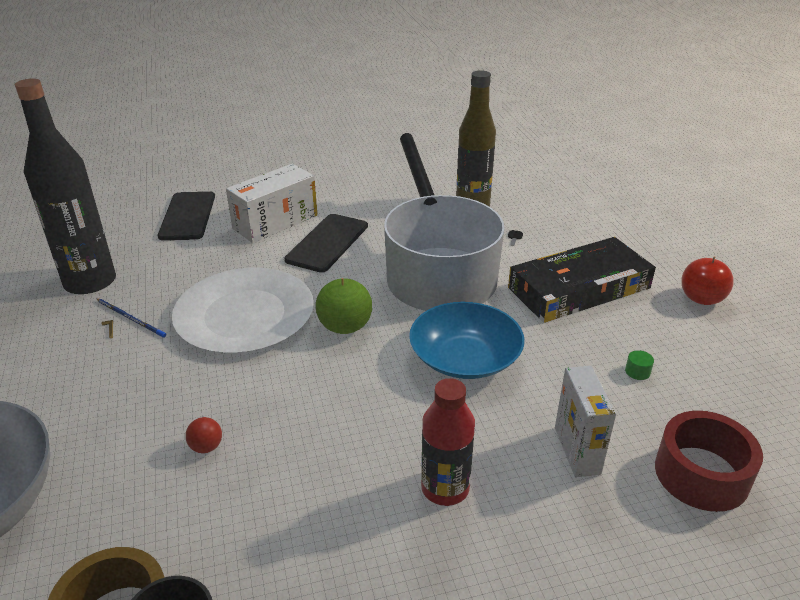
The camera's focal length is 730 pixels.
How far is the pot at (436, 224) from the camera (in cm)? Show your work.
Real span ≈ 17.1 cm
Endpoints: (386, 218), (503, 232)
Apparent span = √((503 − 386)² + (232 − 218)²) = 118 px
Depth = focal length × real span ÷ apparent span = 730 × 17.1 ÷ 118 = 105.8 cm
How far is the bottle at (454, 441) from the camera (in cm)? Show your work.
Real span ≈ 5.0 cm
Endpoints: (422, 441), (473, 442)
Apparent span = √((473 − 422)² + (442 − 441)²) = 51 px
Depth = focal length × real span ÷ apparent span = 730 × 5.0 ÷ 51 = 71.6 cm
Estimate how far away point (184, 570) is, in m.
0.705
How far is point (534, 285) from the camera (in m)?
1.013
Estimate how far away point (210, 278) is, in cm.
107.2
